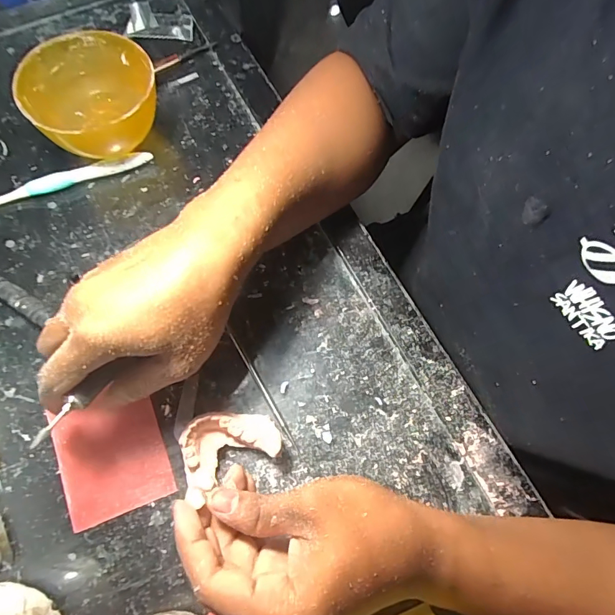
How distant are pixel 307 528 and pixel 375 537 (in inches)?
1.36

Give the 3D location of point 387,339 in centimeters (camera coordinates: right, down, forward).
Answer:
(6.6, 2.8, 35.0)

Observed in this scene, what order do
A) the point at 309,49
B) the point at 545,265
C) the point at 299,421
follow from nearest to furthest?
the point at 545,265, the point at 299,421, the point at 309,49

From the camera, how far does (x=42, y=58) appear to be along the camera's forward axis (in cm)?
36.3

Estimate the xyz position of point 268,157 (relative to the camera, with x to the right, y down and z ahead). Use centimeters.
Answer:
(-2.8, -10.3, 29.8)

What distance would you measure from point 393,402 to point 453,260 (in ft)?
0.402

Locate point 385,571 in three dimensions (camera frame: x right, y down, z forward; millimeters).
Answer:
(38, 131, 200)

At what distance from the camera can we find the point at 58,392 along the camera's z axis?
9.56 inches

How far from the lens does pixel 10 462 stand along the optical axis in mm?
297

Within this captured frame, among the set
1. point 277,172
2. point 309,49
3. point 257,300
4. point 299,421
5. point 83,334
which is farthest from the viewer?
point 309,49

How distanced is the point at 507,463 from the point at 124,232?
1.222 ft

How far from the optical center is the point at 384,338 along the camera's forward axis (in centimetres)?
35.0

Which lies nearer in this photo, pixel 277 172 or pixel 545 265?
pixel 545 265

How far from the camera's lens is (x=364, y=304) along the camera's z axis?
36.1cm

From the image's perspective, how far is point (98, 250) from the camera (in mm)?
367

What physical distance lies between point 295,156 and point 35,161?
0.876ft

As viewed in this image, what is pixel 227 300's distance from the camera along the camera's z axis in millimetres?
258

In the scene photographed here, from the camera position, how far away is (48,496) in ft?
0.949

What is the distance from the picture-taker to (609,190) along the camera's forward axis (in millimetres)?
210

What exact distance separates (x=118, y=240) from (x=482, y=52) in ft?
1.010

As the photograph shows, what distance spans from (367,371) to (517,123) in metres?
0.192

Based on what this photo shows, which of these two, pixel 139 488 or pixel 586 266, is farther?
pixel 139 488
